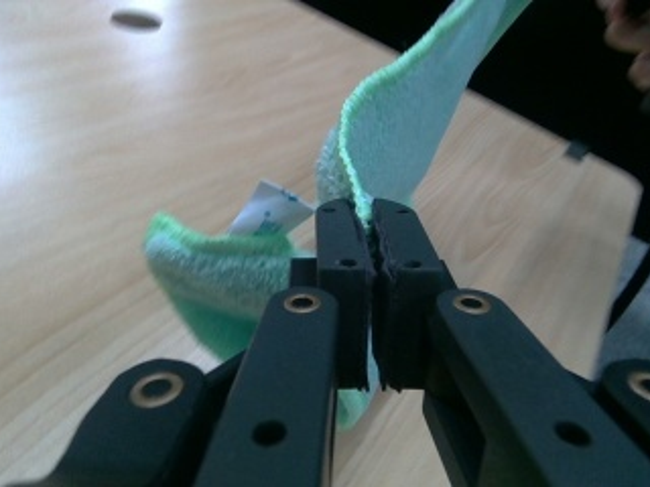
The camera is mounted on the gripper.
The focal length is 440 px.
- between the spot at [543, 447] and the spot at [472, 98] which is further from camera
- the spot at [472, 98]
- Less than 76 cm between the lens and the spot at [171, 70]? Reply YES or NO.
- YES
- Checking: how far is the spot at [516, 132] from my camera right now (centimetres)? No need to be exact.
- 48 cm
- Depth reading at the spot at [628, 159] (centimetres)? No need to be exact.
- 112 cm
